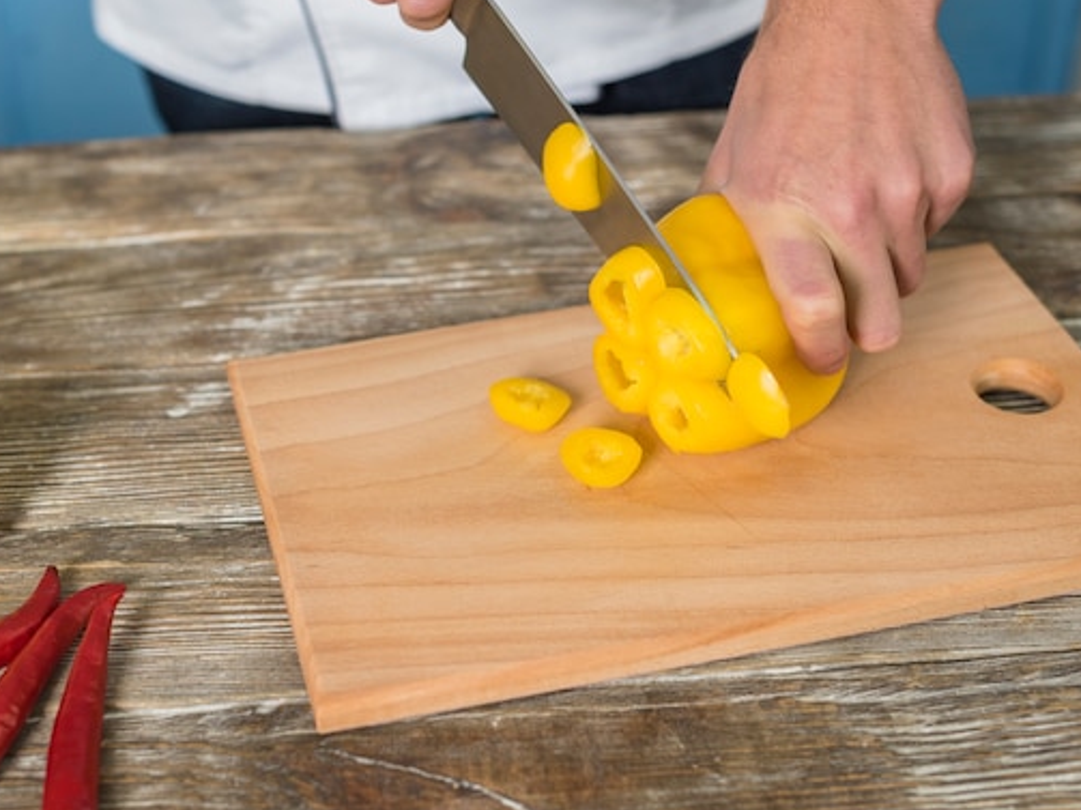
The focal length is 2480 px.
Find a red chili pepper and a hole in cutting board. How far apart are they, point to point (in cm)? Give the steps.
Red chili pepper: pixel (16, 701), depth ≈ 94.9 cm
Hole in cutting board: pixel (1017, 385), depth ≈ 113.8 cm
Difference across the image ≈ 44.4 cm
Depth difference = 113.8 - 94.9 = 18.9 cm
Straight-line distance = √(difference across the image² + depth difference²) = √(44.4² + 18.9²) = 48.3 cm
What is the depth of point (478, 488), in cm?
105.8
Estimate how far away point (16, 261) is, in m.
1.256
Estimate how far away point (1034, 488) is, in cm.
105.6
